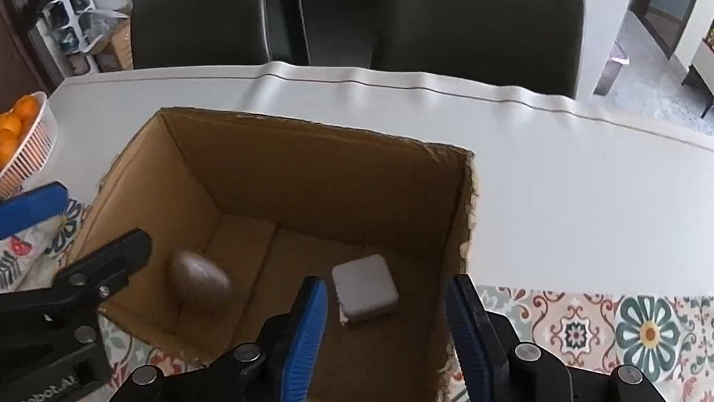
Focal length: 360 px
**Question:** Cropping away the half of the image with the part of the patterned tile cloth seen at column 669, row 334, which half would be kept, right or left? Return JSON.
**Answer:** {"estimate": "left"}

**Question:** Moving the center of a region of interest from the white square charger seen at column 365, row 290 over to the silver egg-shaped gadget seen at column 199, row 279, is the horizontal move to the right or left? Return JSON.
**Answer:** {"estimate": "left"}

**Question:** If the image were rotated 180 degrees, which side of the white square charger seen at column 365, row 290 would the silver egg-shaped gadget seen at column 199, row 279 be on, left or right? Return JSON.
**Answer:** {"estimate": "right"}

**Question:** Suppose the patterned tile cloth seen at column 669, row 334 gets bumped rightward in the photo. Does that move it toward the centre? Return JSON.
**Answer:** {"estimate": "no"}

